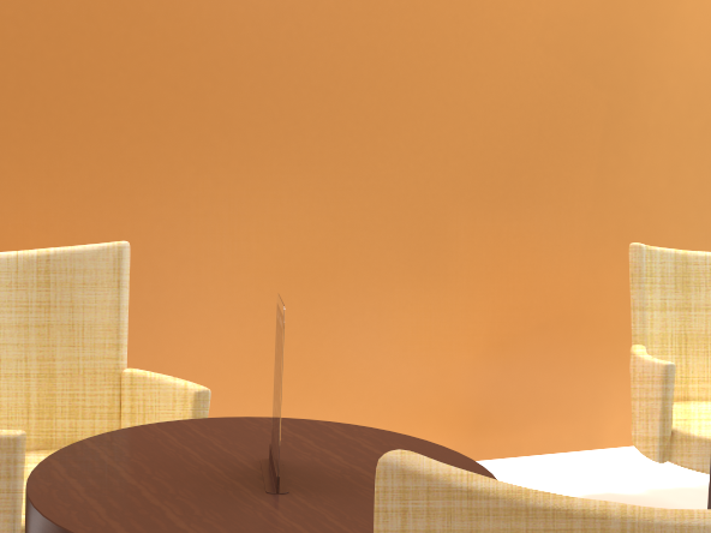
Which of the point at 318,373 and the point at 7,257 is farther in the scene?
the point at 318,373

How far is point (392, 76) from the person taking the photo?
150 inches

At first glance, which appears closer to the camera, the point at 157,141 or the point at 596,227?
the point at 157,141

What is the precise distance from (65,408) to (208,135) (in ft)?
3.68

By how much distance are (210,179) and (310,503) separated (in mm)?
1903

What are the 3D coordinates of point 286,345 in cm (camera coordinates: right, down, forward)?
(-24, 28, 377)

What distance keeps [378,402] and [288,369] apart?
0.39 m

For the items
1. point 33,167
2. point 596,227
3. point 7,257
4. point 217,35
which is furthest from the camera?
point 596,227

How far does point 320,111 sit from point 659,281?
4.33ft

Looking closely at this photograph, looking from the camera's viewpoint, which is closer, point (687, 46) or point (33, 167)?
point (33, 167)

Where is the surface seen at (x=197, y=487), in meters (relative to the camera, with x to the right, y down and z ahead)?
(-0.28, 0.40, 1.90)

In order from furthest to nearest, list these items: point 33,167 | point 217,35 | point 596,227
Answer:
point 596,227 → point 217,35 → point 33,167

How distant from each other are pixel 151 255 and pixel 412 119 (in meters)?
1.08

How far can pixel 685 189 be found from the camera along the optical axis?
4.48m

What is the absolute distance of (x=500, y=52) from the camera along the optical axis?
13.1 feet

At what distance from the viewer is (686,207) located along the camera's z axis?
449cm

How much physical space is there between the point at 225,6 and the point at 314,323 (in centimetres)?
114

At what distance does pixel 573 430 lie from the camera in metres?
4.38

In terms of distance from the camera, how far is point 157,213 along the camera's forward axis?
3.50 meters

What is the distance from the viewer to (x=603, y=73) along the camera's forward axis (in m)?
4.23

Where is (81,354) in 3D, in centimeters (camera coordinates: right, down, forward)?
(-74, 24, 285)

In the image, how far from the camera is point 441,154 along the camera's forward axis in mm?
3950

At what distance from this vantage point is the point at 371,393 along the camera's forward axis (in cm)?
394
